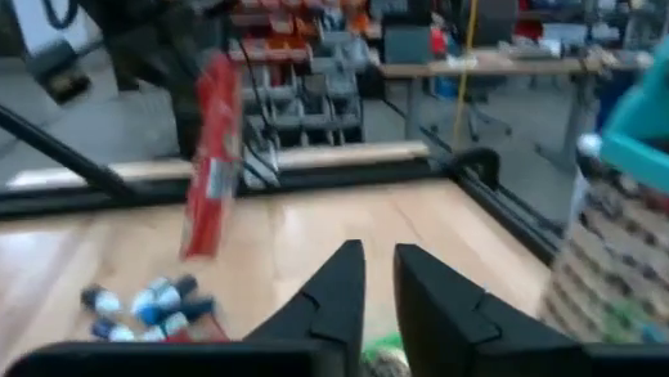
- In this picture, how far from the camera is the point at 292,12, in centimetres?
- The estimated depth of the point at 292,12 from the camera is 202.4 cm.
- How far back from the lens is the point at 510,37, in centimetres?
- Relative to the camera, the point at 510,37 sits at a depth of 306.1 cm.
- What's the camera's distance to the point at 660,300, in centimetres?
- The point at 660,300 is at a depth of 21.5 cm.
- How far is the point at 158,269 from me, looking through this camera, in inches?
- The point at 158,269 lies at roughly 18.5 in from the camera.
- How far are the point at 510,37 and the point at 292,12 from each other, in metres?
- The real-world distance between the point at 510,37 and the point at 292,12 is approximately 1.847 m.
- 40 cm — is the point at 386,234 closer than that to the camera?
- No
